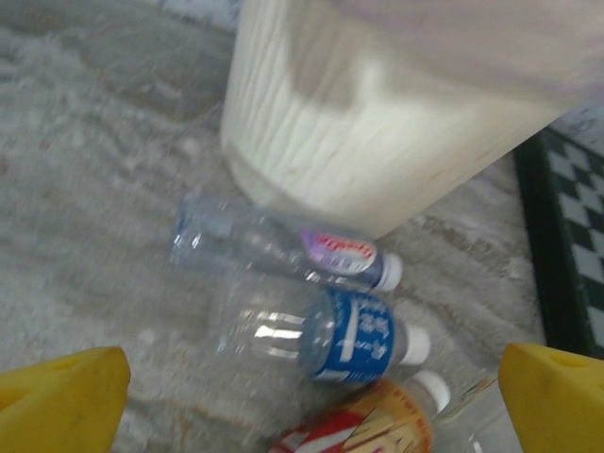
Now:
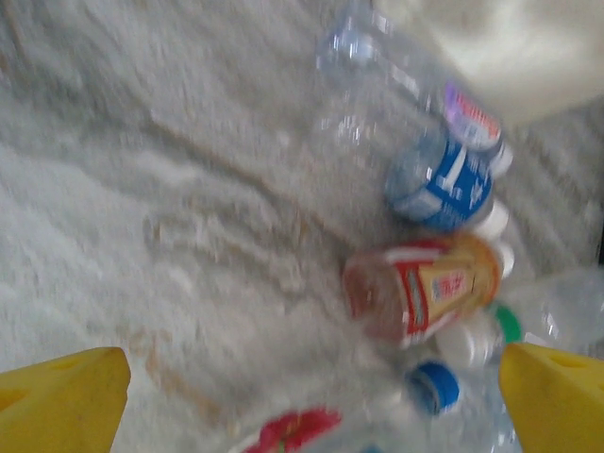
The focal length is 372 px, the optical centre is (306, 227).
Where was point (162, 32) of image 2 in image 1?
out of view
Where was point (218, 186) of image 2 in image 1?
hidden
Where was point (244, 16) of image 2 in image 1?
[87, 227]
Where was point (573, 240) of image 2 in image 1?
[505, 305]
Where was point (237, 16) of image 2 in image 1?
[79, 230]
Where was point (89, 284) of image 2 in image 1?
out of view
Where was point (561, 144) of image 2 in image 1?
[463, 212]
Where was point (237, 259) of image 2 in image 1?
out of view
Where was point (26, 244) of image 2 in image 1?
out of view
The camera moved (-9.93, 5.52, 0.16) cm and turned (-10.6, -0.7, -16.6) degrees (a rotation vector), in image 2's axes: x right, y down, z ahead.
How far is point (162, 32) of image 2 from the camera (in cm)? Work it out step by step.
Same point in image 1: out of view, so can't triangulate
Depth: about 23.0 cm
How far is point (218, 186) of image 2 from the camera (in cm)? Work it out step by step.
Same point in image 1: hidden, so can't triangulate
Depth: about 22.8 cm
